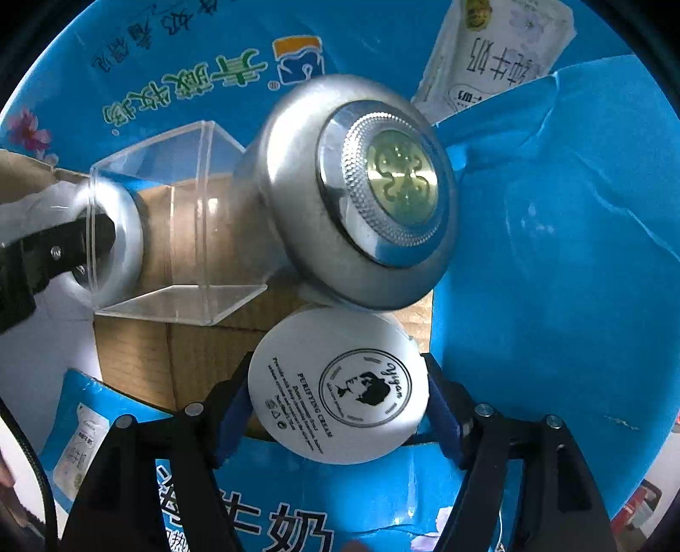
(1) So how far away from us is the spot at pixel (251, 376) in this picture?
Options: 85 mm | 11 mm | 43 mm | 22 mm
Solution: 85 mm
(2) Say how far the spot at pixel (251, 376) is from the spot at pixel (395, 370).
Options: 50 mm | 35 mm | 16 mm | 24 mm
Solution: 50 mm
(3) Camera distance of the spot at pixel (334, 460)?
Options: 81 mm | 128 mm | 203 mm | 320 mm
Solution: 81 mm
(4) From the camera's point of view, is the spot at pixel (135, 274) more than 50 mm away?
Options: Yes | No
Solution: Yes
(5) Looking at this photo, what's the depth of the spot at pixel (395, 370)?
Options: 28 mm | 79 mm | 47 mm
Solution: 79 mm
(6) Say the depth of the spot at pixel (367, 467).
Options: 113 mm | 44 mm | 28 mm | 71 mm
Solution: 113 mm
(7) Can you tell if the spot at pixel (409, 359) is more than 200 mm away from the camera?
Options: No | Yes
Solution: No
